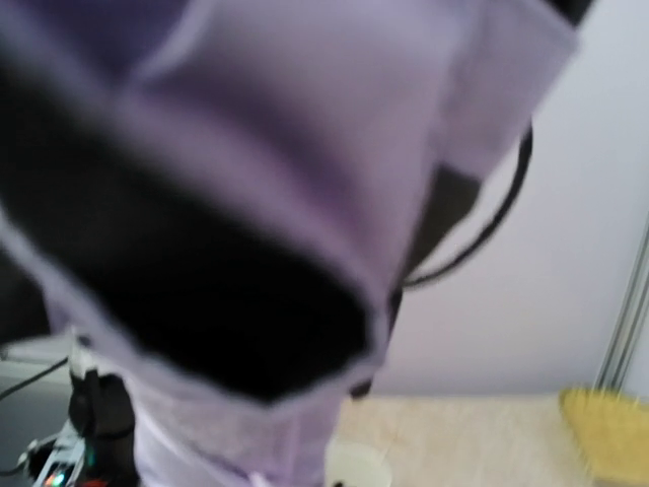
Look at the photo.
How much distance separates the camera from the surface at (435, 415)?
0.718 m.
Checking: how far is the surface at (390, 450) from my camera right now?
0.639 m.
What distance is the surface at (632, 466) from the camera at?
0.601 m.
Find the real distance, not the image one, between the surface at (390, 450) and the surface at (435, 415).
0.111 m.
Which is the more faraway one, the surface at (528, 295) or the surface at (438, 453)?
The surface at (528, 295).
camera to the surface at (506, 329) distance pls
0.795 m.
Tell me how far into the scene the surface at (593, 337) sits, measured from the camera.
0.823 m.
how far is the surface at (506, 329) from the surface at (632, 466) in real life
0.281 m.
